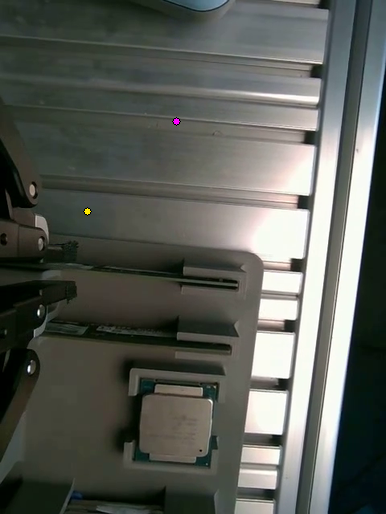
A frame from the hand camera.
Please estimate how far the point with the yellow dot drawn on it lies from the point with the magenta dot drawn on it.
3 inches
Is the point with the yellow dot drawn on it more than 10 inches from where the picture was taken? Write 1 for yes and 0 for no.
0
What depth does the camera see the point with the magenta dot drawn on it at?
8 inches
